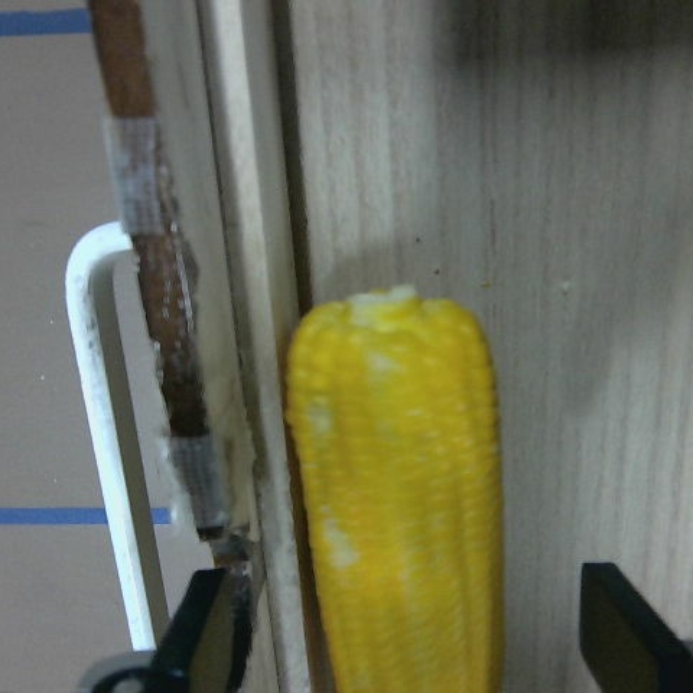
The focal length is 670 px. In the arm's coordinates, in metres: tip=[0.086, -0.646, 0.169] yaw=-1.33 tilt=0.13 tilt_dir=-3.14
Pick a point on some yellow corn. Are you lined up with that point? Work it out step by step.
Yellow corn: at (391, 400)
Where the gripper would land: (400, 575)
Offset right in the picture ≈ -0.001 m
Offset up in the picture ≈ 0.046 m
Picture right, in the arm's axes = (cos(yaw), sin(yaw)) = (cos(-1.33), sin(-1.33)) = (0.238, -0.971)
Picture up, in the arm's axes = (-sin(yaw), cos(yaw)) = (0.971, 0.238)
Move = offset right × picture right + offset up × picture up = -0.001 × (0.238, -0.971) + 0.046 × (0.971, 0.238) = (0.044, 0.012) m
New position = tip + move = (0.086, -0.646) + (0.044, 0.012) = (0.130, -0.634) m
Length of the move = √(0.044² + 0.012²) = 0.046 m
Lined up (within 0.02 m)? 0.046 ≥ 0.02, so no
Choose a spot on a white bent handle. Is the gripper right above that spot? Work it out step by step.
White bent handle: at (106, 244)
Where the gripper would land: (400, 575)
Offset right in the picture ≈ -0.069 m
Offset up in the picture ≈ 0.082 m
Picture right, in the arm's axes = (cos(yaw), sin(yaw)) = (cos(-1.33), sin(-1.33)) = (0.238, -0.971)
Picture up, in the arm's axes = (-sin(yaw), cos(yaw)) = (0.971, 0.238)
Move = offset right × picture right + offset up × picture up = -0.069 × (0.238, -0.971) + 0.082 × (0.971, 0.238) = (0.063, 0.087) m
New position = tip + move = (0.086, -0.646) + (0.063, 0.087) = (0.149, -0.559) m
Length of the move = √(0.063² + 0.087²) = 0.107 m
Lined up (within 0.02 m)? 0.107 ≥ 0.02, so no
